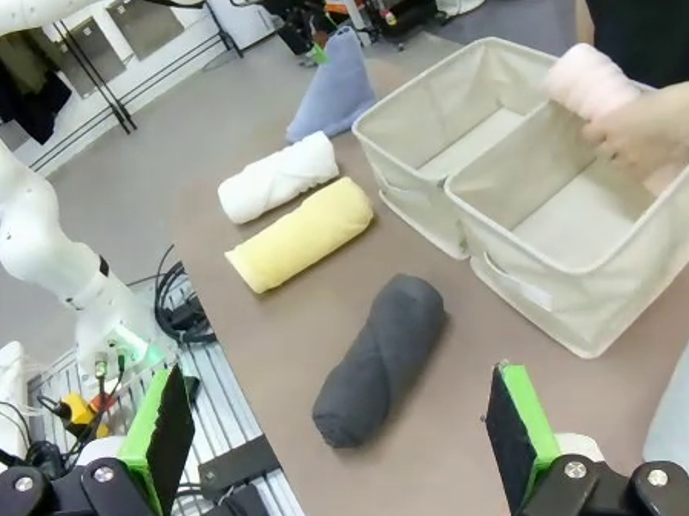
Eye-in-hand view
Straight-line distance, the yellow towel @ <335, 214> to the white towel @ <284, 175>: 6.8 inches.
The span of the dark grey roll @ <382, 364> along its longest direction is 8.2 inches.
The dark grey roll @ <382, 364> has a width of 3.1 inches.
In camera coordinates, the yellow towel @ <335, 214> has a depth of 31.3 inches.
The estimate for the length of the yellow towel @ <335, 214> is 8.3 inches.
A grasp on the yellow towel @ <335, 214> requires a jaw opening of about 3.1 inches.
